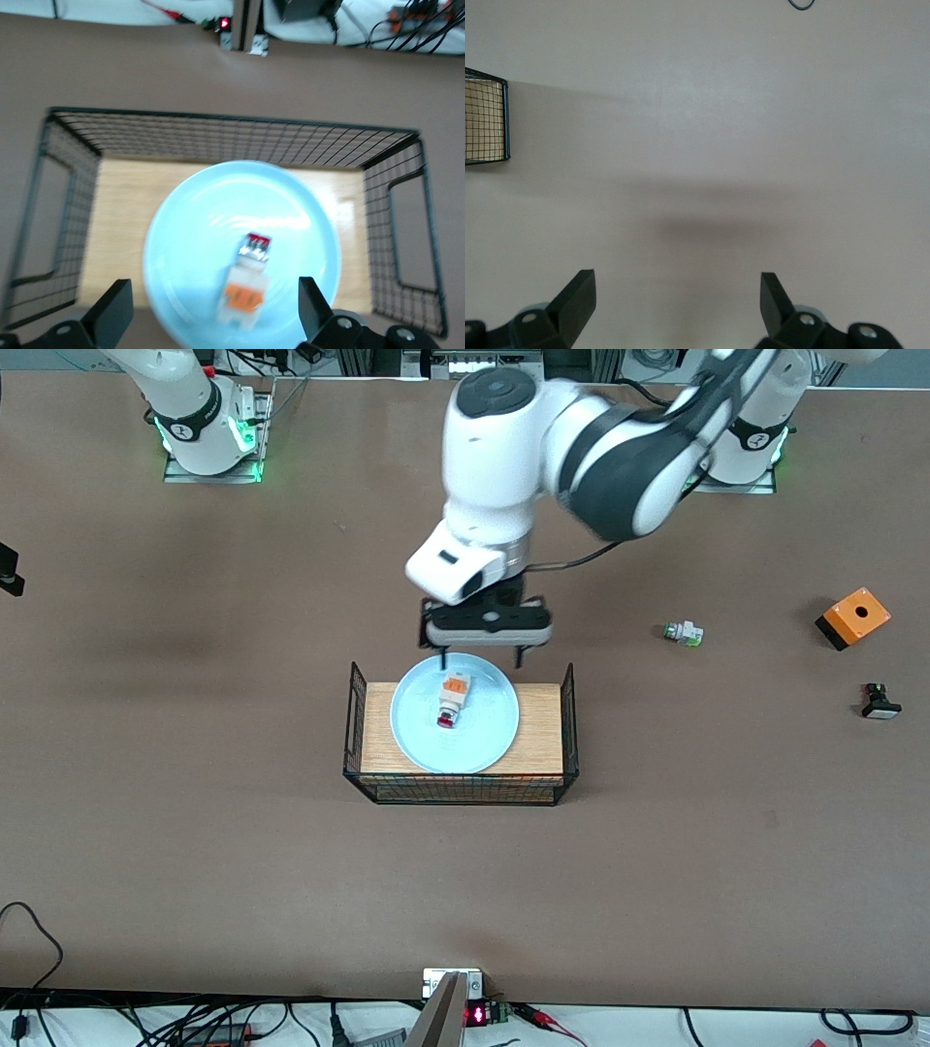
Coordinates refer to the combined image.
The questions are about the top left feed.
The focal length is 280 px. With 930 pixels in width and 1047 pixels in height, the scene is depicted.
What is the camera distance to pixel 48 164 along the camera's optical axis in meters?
0.453

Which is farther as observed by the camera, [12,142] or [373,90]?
[373,90]

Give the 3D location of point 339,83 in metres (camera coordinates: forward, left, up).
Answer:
(0.535, -0.200, 0.180)

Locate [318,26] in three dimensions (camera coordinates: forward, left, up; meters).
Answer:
(0.569, -0.171, 0.308)

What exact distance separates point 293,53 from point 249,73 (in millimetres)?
101

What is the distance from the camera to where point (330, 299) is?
0.889ft

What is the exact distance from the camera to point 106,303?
123mm

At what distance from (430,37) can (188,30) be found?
0.478 meters

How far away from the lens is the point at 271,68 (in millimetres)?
533

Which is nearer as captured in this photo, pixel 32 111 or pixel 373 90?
pixel 32 111

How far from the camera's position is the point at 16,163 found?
45.1 cm

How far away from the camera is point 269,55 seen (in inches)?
21.22

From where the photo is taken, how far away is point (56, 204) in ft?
1.438

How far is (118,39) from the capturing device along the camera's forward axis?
520mm

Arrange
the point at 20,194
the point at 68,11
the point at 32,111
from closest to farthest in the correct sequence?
the point at 20,194 → the point at 32,111 → the point at 68,11

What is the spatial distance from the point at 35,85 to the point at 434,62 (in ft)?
2.488

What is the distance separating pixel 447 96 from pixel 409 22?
17.7 centimetres
